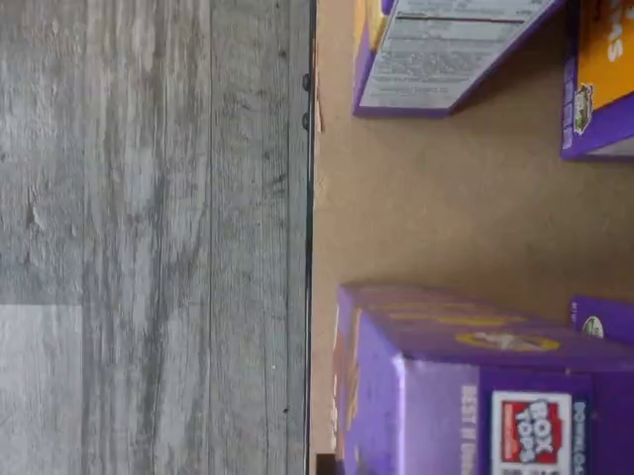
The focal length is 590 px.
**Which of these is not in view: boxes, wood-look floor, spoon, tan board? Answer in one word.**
Spoon

**Find the depth of the point at (562, 335).**
12.6 centimetres

**the depth at the point at (172, 132)?**
36.4 centimetres

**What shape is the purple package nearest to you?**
It is a rectangular box.

**Distance of the point at (557, 460) from the lens?**
9.5 centimetres

**I'd like the distance from the camera to the tan shelf board at (427, 198).**
29.8 centimetres

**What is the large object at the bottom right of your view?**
It is a purple cardboard box with a Box Tops label on it.

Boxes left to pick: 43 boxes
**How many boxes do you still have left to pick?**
There are 43 boxes left to pick.

